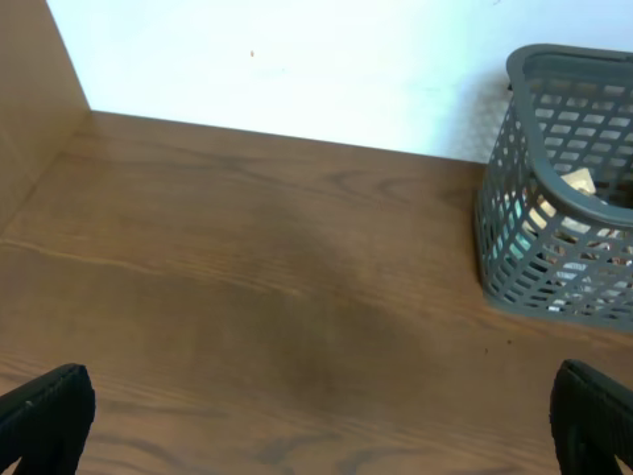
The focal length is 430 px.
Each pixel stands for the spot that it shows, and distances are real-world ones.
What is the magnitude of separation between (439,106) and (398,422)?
1.716ft

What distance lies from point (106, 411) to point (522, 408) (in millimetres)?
534

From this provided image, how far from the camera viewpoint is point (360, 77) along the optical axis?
2.410 ft

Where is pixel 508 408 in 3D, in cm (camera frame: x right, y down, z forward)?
(24.7, 22.1, 56.2)

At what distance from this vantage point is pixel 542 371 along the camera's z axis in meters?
0.59

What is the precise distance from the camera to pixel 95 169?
77.9 centimetres

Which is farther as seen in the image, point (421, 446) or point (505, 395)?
point (505, 395)

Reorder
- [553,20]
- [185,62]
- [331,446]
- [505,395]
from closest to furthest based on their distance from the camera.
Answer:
[331,446] < [505,395] < [553,20] < [185,62]

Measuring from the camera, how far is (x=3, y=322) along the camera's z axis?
0.59 m

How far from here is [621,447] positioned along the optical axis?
7.5 centimetres

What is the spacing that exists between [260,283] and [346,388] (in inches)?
7.87

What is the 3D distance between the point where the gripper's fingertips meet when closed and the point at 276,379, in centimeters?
49.6

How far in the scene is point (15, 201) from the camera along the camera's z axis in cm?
69.9

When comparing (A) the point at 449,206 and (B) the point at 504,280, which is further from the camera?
(A) the point at 449,206

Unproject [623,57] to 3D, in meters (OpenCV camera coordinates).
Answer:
(0.401, -0.236, 0.576)

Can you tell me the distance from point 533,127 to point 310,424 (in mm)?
431

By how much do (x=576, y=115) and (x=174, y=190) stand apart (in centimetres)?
65.4

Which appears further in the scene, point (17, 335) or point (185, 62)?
point (185, 62)

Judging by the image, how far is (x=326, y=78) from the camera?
2.444ft

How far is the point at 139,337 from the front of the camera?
587mm

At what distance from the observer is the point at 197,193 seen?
75.6 cm

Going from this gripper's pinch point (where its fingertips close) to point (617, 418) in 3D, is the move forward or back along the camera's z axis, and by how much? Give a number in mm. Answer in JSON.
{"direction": "back", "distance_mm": 20}

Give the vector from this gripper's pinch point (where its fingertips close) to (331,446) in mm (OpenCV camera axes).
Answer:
(24, 220, 424)

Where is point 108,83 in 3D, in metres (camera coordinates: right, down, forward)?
(-0.408, -0.302, 0.817)

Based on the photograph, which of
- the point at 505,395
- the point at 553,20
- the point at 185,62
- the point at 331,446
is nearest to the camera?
the point at 331,446

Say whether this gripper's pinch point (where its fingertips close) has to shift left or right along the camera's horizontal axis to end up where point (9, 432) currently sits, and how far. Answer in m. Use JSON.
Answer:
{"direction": "left", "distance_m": 0.041}

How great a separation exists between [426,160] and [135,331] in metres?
0.60
